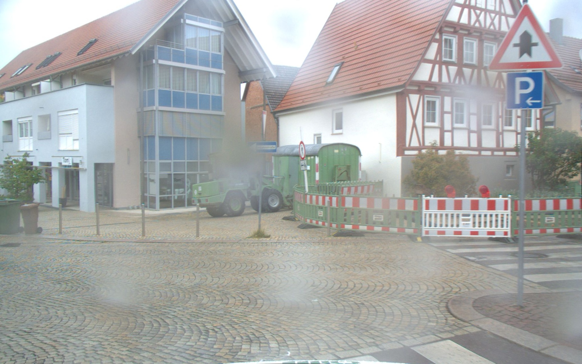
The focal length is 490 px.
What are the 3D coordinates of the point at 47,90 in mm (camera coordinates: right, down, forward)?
(-18058, -6114, 35565)

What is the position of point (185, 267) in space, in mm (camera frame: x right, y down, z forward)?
(-2103, 1610, 9345)

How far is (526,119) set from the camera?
81.5 ft

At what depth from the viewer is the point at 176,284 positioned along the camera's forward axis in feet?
26.0

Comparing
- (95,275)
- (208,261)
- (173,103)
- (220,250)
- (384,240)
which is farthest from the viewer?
(173,103)

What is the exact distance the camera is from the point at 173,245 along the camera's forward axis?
12809 millimetres

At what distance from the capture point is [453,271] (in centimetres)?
850

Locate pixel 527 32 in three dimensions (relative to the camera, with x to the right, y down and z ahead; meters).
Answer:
(2.70, -1.62, 5.70)

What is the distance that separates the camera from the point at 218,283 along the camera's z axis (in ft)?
26.6

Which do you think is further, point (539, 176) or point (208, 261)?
point (539, 176)

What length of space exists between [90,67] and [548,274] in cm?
3072

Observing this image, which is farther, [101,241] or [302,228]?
[302,228]

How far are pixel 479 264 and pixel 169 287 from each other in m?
5.52

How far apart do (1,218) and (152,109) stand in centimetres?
1527

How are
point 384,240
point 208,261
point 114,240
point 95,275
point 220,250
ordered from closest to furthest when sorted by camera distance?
point 95,275, point 208,261, point 220,250, point 384,240, point 114,240

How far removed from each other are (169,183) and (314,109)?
582 inches

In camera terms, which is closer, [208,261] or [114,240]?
[208,261]

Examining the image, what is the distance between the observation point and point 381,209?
1259 cm

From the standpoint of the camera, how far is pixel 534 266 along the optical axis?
8.66 metres

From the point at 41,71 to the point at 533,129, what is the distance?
3720 centimetres

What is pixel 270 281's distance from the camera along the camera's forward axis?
26.5ft

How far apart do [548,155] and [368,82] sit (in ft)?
28.0

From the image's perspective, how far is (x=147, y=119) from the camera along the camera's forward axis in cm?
3096
